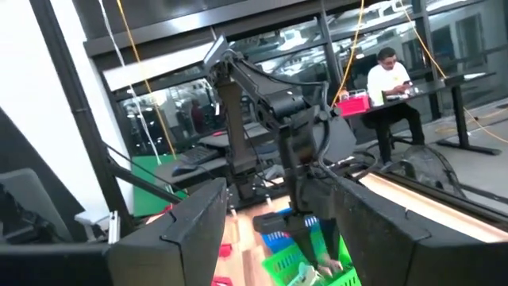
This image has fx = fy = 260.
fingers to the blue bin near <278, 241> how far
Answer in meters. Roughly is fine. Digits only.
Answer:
0.36
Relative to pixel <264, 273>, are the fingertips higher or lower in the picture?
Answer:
higher
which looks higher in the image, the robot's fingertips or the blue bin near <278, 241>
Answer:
the robot's fingertips
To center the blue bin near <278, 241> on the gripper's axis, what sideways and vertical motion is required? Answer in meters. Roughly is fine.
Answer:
right by 0.02, down by 0.25
